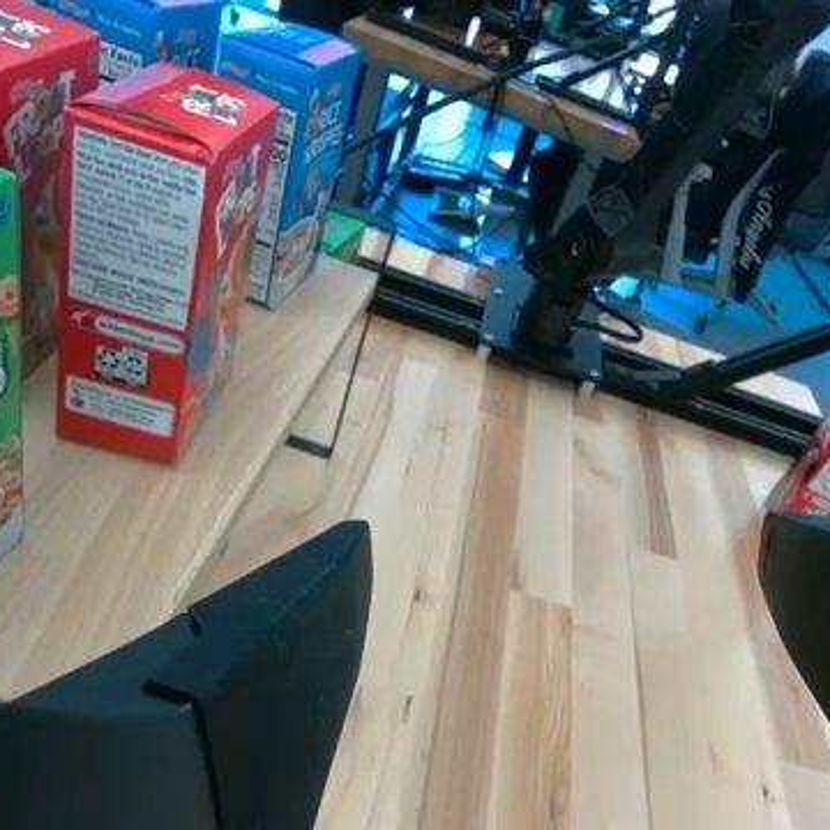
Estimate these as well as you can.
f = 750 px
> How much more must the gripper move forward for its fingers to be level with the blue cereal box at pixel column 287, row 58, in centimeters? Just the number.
25.8
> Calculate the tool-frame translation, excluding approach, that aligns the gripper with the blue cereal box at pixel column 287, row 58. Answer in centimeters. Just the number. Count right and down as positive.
(-10.1, -9.4)
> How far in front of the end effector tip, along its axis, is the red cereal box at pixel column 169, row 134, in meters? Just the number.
0.130
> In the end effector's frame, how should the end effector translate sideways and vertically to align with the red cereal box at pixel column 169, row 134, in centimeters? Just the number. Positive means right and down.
(-10.4, -6.0)
